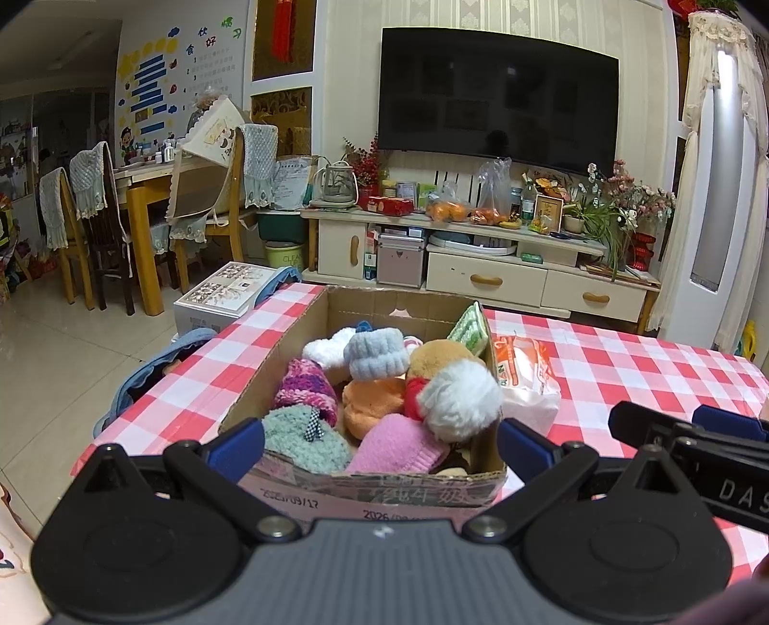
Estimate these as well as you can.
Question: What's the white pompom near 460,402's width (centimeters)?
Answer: 6.2 centimeters

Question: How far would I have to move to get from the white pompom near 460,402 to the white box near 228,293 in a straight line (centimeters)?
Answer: 59.9 centimeters

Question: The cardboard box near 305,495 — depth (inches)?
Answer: 9.2 inches

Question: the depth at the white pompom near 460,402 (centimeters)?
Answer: 25.4 centimeters

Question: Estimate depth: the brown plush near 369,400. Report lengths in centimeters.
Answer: 33.4 centimeters

